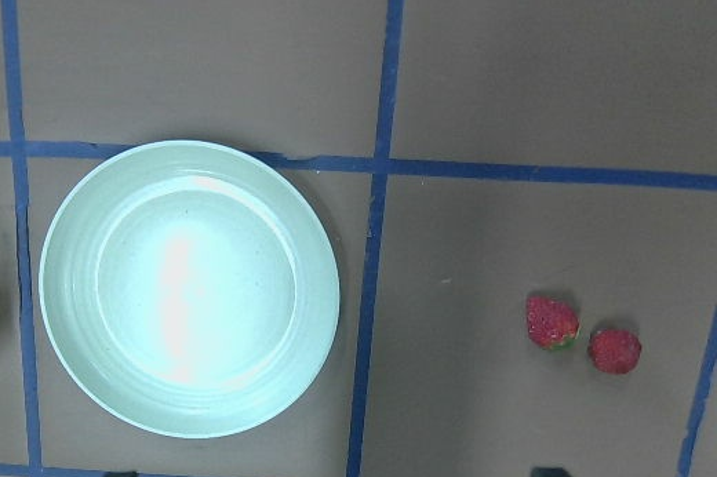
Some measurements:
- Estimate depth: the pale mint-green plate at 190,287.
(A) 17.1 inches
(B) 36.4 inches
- A
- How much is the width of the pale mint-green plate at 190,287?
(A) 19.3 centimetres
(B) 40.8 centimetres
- A
